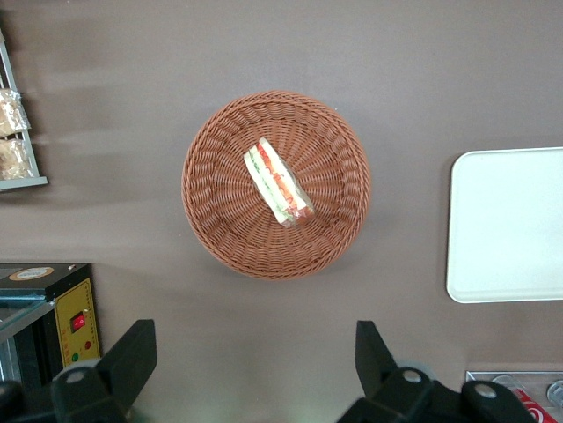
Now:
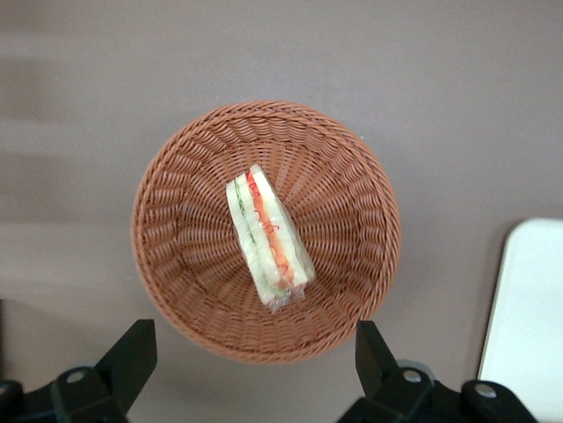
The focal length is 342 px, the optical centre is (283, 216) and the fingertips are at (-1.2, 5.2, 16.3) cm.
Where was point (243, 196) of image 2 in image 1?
[256, 160]
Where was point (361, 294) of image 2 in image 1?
[348, 221]
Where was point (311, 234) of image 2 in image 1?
[308, 183]
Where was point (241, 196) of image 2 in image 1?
[255, 160]
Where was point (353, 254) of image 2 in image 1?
[340, 194]
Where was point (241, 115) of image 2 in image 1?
[248, 104]
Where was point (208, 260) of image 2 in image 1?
[237, 213]
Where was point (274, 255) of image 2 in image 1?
[282, 193]
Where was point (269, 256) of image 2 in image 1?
[279, 194]
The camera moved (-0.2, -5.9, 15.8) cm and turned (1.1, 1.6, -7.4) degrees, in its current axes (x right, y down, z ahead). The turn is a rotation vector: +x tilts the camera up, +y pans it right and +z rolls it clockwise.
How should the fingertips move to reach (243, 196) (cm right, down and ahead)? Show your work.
Same point in image 1: (256, 160)
Lens distortion: small
With the camera's turn undone = (256, 160) rotated by (-1.1, -1.6, 7.4) degrees = (254, 163)
Shift in y = 163 - 196 = -33 px
Pixels from centre = 163 - 216 = -53 px
Depth = (focal length * move down - pixels from centre * move ahead) / shift = (342 * (-5.9) - (-53) * 15.8) / (-33) = (-2017.8 - (-837.4)) / (-33) = -1180.4 / (-33) = 35.8 cm
Right of the camera = (x - centre x) * depth / focal length = (243 - 283) * 35.8 / 342 = -4.2 cm
Down from the camera = (y - centre y) * depth / focal length = (196 - 216) * 35.8 / 342 = -2.1 cm
Offset = (right, down, depth) - fingertips = (-4.2, -2.1, 35.8) - (-1.2, 5.2, 16.3) = (-3.0, -7.3, 19.5) cm
Between the fingers? no
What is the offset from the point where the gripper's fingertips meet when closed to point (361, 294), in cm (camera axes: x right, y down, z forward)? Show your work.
Same point in image 1: (348, 221)
Lens distortion: small
With the camera's turn undone = (348, 221) rotated by (-1.1, -1.6, 7.4) degrees = (337, 235)
Shift in y = 235 - 294 = -59 px
Pixels from centre = 235 - 216 = 19 px
Depth = (focal length * move down - pixels from centre * move ahead) / shift = (342 * (-5.9) - 19 * 15.8) / (-59) = (-2017.8 - 300.2) / (-59) = -2318 / (-59) = 39.3 cm
Right of the camera = (x - centre x) * depth / focal length = (361 - 283) * 39.3 / 342 = 9.0 cm
Down from the camera = (y - centre y) * depth / focal length = (294 - 216) * 39.3 / 342 = 9.0 cm
Offset = (right, down, depth) - fingertips = (9.0, 9.0, 39.3) - (-1.2, 5.2, 16.3) = (10.2, 3.8, 23.0) cm
Between the fingers? no
